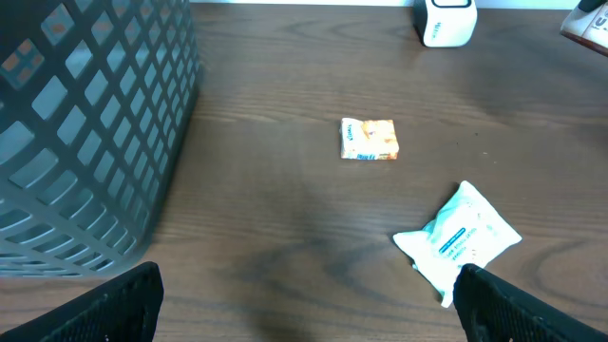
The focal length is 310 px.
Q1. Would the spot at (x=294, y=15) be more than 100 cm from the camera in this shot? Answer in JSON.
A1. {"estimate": false}

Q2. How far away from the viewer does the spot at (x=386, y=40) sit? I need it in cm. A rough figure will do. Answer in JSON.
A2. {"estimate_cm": 58}

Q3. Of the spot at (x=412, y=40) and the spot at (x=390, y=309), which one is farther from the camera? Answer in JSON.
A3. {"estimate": "spot at (x=412, y=40)"}

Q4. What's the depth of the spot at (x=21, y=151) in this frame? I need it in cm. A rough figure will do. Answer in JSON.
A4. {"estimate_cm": 16}

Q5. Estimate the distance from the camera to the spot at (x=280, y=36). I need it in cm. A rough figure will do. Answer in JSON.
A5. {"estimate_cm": 58}

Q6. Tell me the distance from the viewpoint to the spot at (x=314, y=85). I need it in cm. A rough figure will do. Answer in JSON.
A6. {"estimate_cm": 50}

